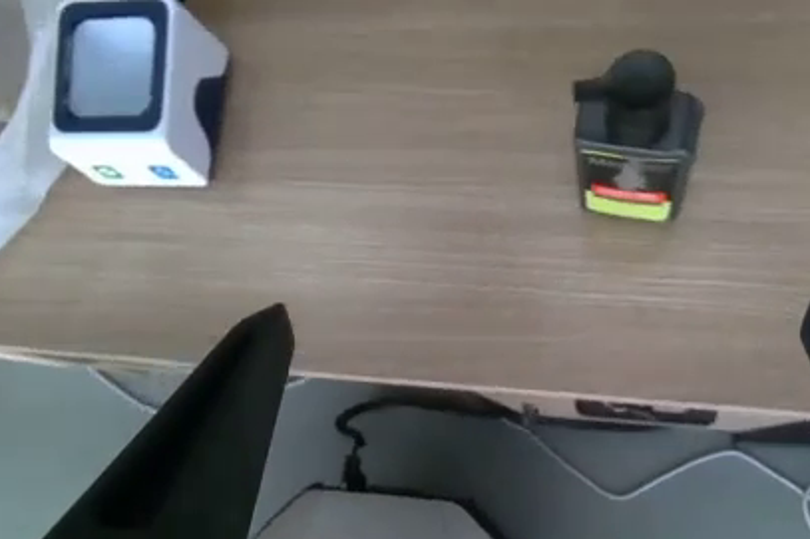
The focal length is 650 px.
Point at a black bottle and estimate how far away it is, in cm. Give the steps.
Pixel: (637, 136)
Edges: (574, 136), (697, 136)
Size in pixels = 697 - 574 = 123 px
Physical size ≈ 5.9 cm
Distance = focal length × physical size / size in pixels = 650 × 5.9 / 123 = 31.2 cm
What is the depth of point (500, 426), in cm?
114.4
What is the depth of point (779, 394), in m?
0.39
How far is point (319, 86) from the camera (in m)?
0.47
